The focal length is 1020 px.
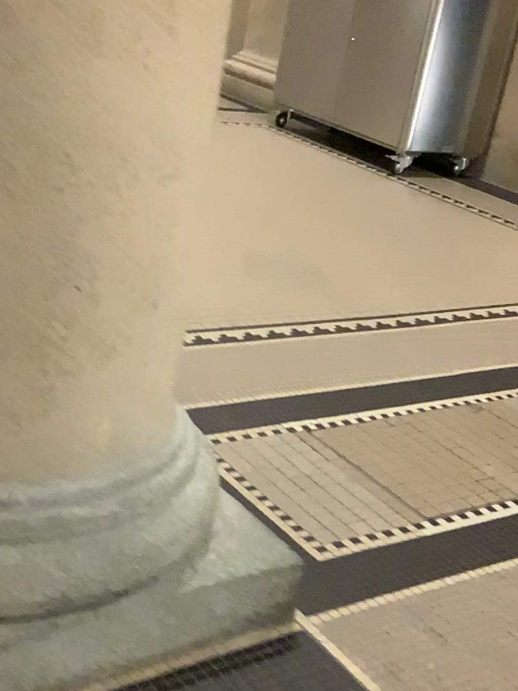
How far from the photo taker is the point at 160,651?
1390 millimetres

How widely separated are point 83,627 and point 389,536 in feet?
2.33

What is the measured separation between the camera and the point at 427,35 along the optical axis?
497 centimetres

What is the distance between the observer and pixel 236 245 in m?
3.49

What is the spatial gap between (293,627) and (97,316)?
602mm

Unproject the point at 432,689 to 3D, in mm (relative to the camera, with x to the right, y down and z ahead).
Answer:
(253, 502, 1453)

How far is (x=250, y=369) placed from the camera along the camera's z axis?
2.50 meters

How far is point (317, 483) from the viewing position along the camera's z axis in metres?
1.99

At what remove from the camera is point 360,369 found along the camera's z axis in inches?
103

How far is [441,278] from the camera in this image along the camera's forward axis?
356cm

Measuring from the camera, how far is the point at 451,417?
2428 millimetres

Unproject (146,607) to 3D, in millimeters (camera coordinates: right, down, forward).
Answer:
(-155, 360, 1372)

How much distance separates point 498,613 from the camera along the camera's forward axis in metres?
1.67

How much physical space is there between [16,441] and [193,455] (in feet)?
1.15

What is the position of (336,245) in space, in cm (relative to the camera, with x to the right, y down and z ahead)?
(28, -36, 372)
